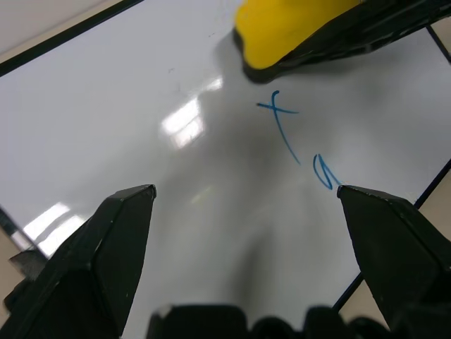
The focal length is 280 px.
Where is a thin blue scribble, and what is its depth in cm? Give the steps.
Pixel: (326, 169)
Edges: (313, 158), (332, 184)
Size in the image = √((332 - 313)² + (184 - 158)²) = 32 px
Real size ≈ 2.0 cm
Depth = focal length × real size / size in the image = 280 × 2.0 / 32 = 17.5 cm
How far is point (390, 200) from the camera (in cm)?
7.6
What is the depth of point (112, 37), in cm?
15.0
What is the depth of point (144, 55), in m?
0.15
